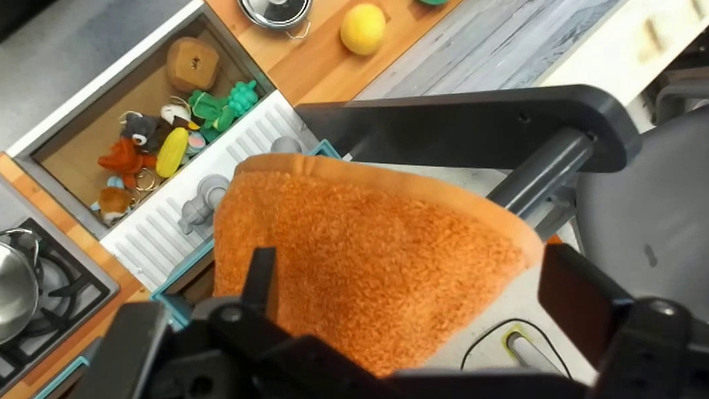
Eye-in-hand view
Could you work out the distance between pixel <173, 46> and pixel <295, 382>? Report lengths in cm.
Between pixel <173, 46> and pixel <295, 382>, the distance is 68.0 cm.
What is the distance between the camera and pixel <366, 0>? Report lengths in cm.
The z-distance from the camera to pixel <366, 0> is 70.0 cm.
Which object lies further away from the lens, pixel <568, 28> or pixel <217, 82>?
Seen from the camera, of pixel <568, 28> and pixel <217, 82> the further one is pixel <217, 82>.
